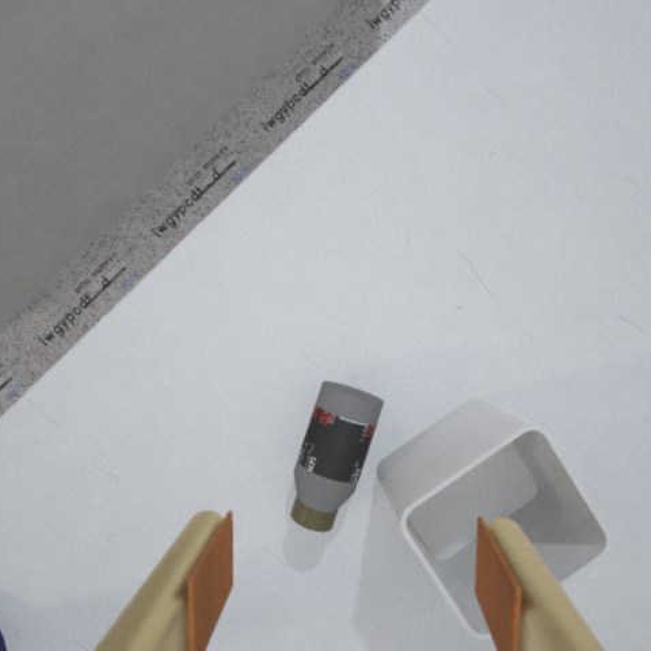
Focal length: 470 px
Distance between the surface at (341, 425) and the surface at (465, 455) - 8 cm
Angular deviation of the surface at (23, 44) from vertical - 0 deg
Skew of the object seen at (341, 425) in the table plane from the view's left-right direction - 72 deg
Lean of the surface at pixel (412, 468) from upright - 0 deg
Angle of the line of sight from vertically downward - 4 deg
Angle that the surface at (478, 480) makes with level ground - 0 deg
